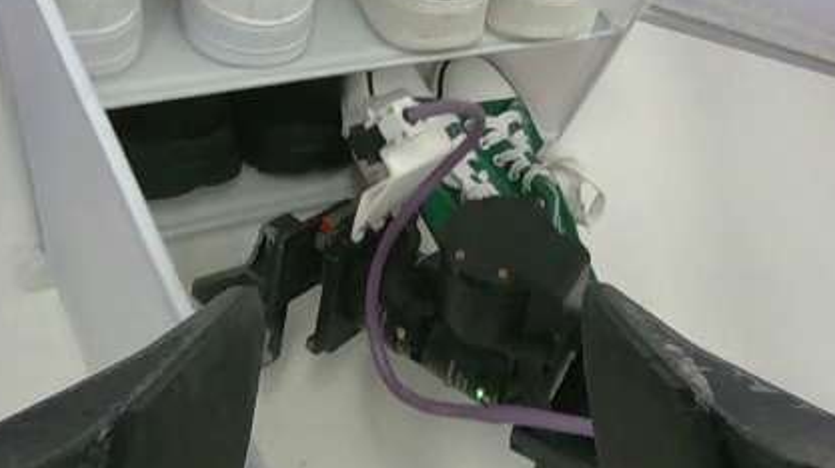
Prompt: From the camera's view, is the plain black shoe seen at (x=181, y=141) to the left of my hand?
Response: Yes

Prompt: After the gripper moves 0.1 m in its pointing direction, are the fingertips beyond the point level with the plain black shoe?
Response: No

